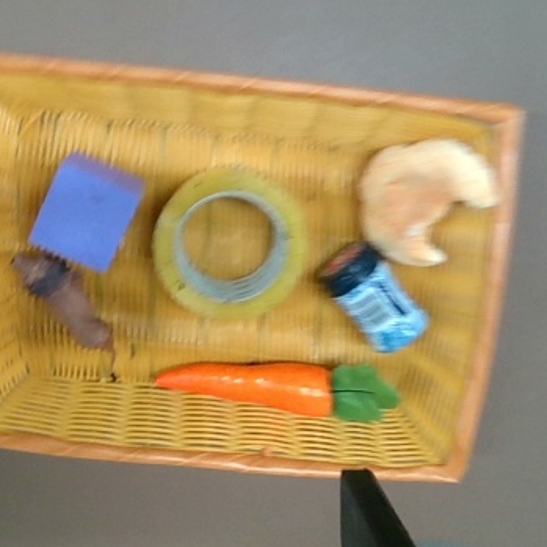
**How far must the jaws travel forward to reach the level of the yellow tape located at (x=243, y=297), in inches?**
It's 11.7 in.

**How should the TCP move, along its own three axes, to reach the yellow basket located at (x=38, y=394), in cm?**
Shift 12.0 cm left, 8.6 cm down and 31.7 cm forward.

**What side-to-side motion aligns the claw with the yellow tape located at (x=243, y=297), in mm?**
43 mm right or so.

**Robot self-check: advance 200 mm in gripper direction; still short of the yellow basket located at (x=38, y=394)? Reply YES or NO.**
YES.

